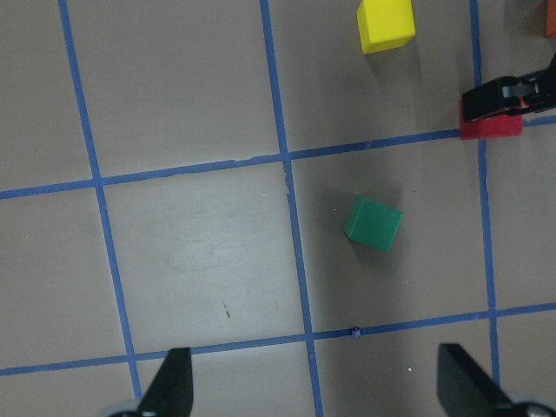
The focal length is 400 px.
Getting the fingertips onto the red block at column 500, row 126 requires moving 8.9 inches to the right, 4.6 inches up and 11.7 inches forward.
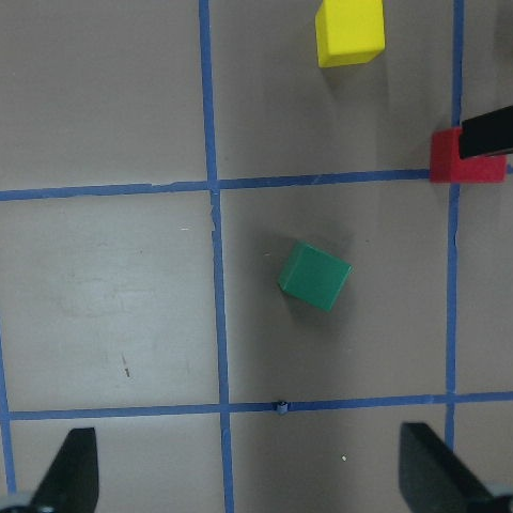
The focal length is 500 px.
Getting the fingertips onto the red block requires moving 8.1 inches to the right, 4.2 inches up and 12.0 inches forward.
